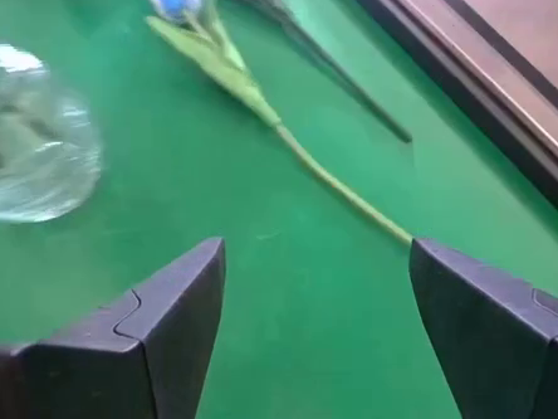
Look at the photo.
<question>For the next grasp on the white tulip at <219, 63>, shift left or shift right?</question>
<answer>Hmm, left.</answer>
<question>Depth estimate for the white tulip at <219, 63>, please. Use cm.</question>
<answer>Maybe 26.3 cm.</answer>
<question>Vertically, in the tool's frame, how far is it from the tool tip's line to the white tulip at <219, 63>? Use cm.</question>
<answer>I'd say 3.9 cm up.</answer>
